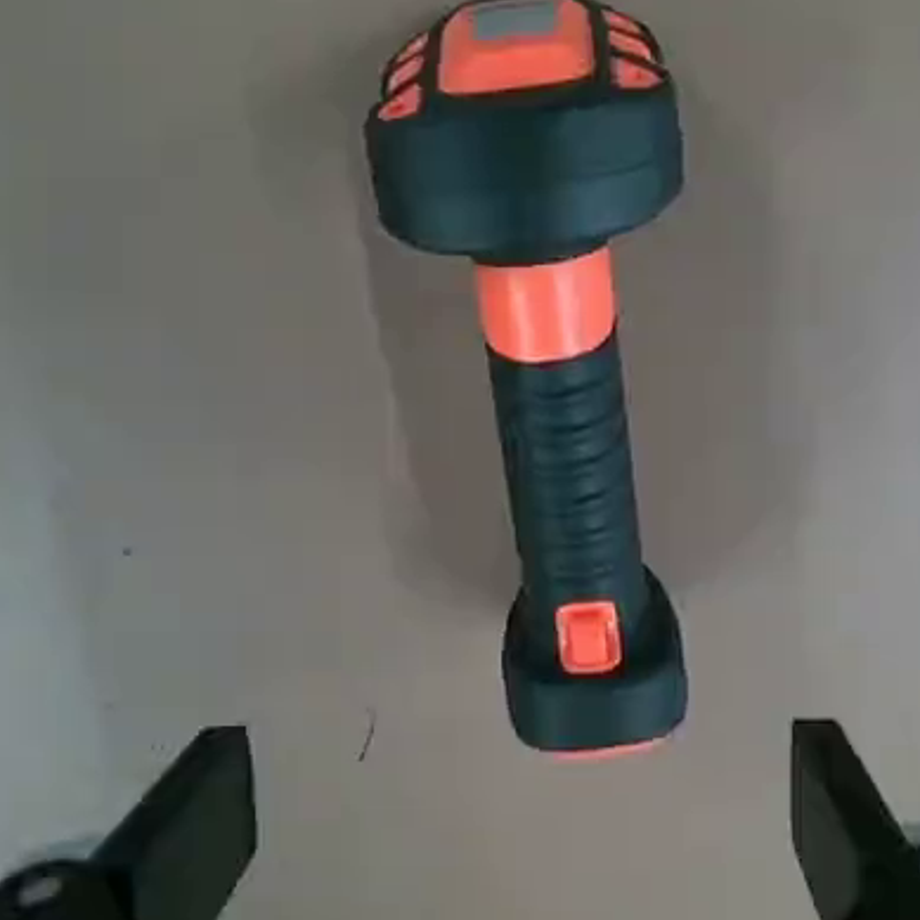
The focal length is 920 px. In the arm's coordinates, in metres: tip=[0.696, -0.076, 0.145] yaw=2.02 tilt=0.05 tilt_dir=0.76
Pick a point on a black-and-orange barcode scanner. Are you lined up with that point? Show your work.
Black-and-orange barcode scanner: pixel (521, 126)
Where the gripper would land: (541, 586)
Error right in the image ≈ -0.003 m
Error up in the image ≈ 0.105 m
Image right, in the arm's axes = (cos(yaw), sin(yaw)) = (cos(2.02), sin(2.02)) = (-0.434, 0.901)
Image up, in the arm's axes = (-sin(yaw), cos(yaw)) = (-0.901, -0.434)
Move = error right × image right + error up × image up = -0.003 × (-0.434, 0.901) + 0.105 × (-0.901, -0.434) = (-0.093, -0.048) m
New position = tip + move = (0.696, -0.076) + (-0.093, -0.048) = (0.603, -0.124) m
Distance to move = √((-0.093)² + (-0.048)²) = 0.105 m
Lined up (within 0.02 m)? 0.105 ≥ 0.02, so no
